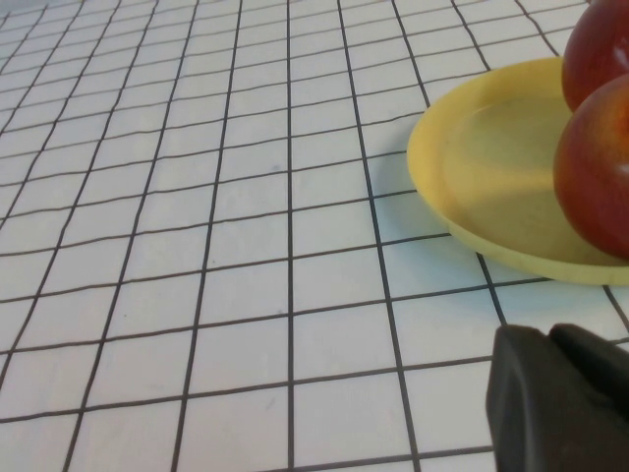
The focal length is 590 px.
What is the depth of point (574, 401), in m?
0.085
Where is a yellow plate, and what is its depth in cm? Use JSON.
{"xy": [482, 147], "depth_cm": 35.6}
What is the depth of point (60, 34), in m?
0.662
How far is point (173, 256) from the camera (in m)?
0.350
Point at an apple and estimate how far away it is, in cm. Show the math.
Position in the image: (591, 172)
Opposite edges: (591, 94), (591, 243)
Apparent size = 243 - 94 = 149 px
Actual size: about 6.6 cm
Distance from the camera = focal length * actual size / apparent size = 590 * 6.6 / 149 = 26.1 cm
